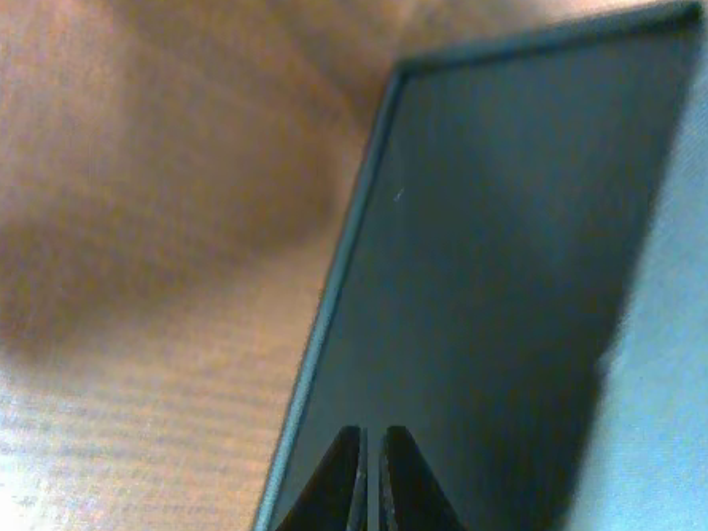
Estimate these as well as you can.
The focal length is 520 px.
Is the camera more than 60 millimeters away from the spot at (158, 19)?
Yes.
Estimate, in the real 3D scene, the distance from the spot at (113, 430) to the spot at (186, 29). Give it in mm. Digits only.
92
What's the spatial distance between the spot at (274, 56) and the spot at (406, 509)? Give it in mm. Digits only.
105
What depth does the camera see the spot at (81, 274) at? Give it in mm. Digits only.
111
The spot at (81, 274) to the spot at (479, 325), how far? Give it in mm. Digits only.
84
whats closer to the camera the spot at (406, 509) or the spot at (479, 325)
spot at (406, 509)
